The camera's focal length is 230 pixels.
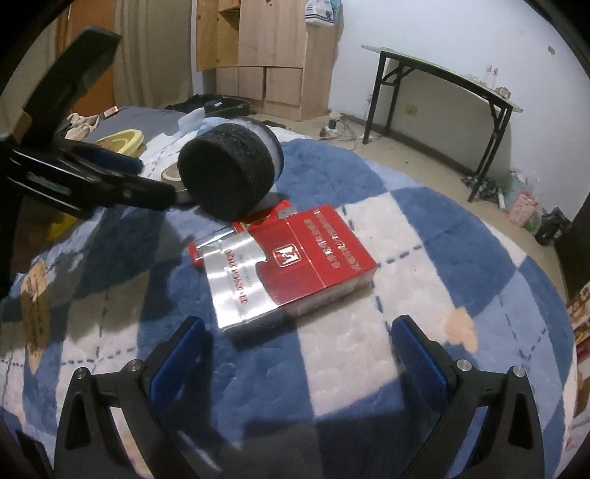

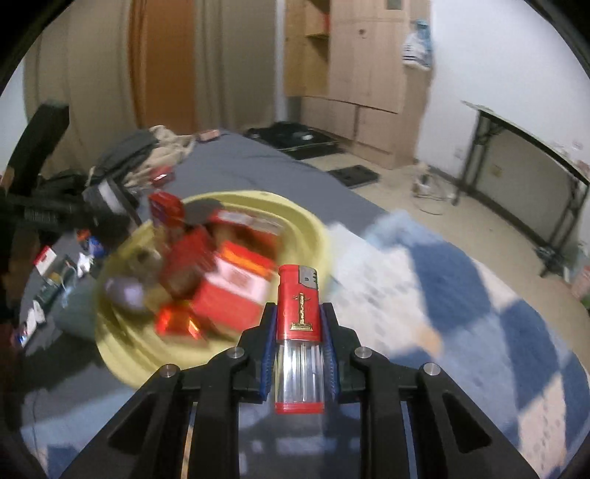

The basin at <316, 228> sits 27.6 centimeters from the camera.
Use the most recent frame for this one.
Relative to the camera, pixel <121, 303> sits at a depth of 19.2 centimeters.
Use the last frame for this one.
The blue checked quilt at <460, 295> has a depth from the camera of 22.1 centimeters.
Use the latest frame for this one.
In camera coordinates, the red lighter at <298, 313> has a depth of 11.3 centimeters.
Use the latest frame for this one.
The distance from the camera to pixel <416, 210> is 123.2 centimeters.
